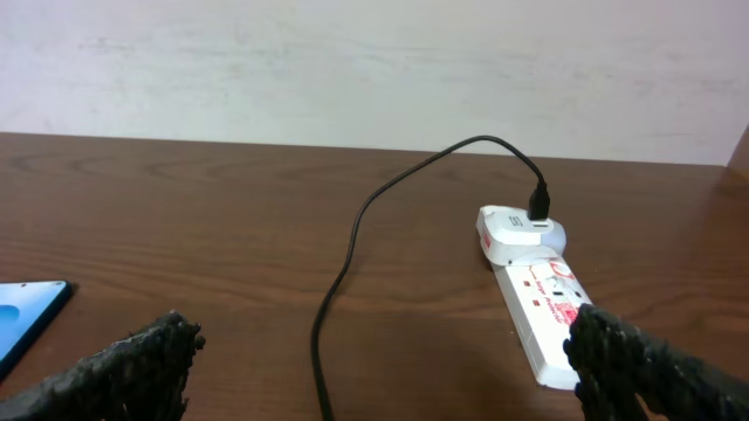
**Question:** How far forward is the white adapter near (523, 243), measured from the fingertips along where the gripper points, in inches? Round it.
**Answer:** ~8 inches

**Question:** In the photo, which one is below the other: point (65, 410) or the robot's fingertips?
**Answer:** Point (65, 410)

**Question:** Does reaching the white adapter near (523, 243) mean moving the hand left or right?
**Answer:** Right

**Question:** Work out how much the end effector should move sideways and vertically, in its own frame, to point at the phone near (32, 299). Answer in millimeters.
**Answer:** 280 millimeters left, then 126 millimeters down

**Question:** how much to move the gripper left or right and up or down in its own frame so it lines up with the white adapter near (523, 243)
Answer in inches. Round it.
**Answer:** 5 inches right, then 4 inches down

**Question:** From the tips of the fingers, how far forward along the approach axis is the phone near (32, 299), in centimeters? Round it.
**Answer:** ~18 centimeters

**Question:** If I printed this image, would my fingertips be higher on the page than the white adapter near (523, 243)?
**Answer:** No

